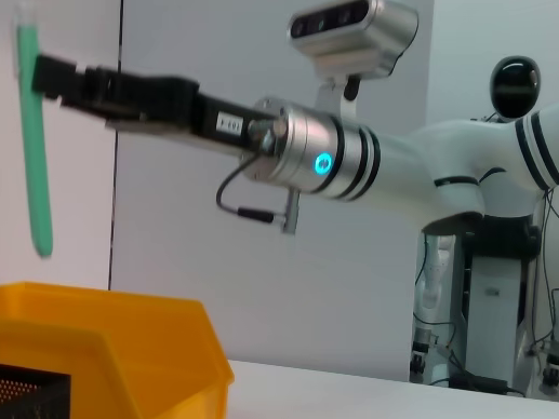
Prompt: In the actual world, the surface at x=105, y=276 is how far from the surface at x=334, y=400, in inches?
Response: roughly 14.1 in

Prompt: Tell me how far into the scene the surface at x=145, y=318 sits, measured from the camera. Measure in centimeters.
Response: roughly 56.1 cm

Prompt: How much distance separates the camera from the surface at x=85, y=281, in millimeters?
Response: roughly 830 mm

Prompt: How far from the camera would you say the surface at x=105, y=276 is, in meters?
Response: roughly 0.872 m

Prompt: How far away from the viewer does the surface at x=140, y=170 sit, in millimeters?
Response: roughly 864 mm

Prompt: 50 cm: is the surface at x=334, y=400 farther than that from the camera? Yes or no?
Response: yes

